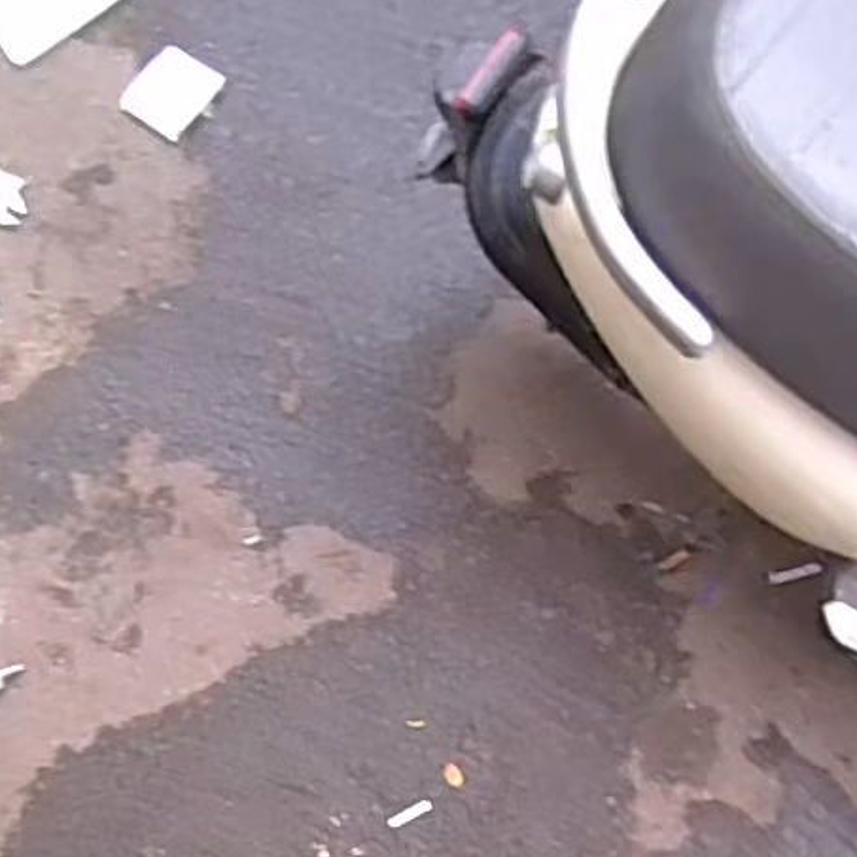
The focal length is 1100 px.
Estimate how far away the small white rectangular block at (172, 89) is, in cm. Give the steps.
Edge pixels: (197, 58), (149, 130)
Actual size ≈ 12.1 cm
Apparent size = √((197 - 149)² + (130 - 58)²) = 87 px
Distance = focal length × actual size / apparent size = 1100 × 12.1 / 87 = 153.0 cm
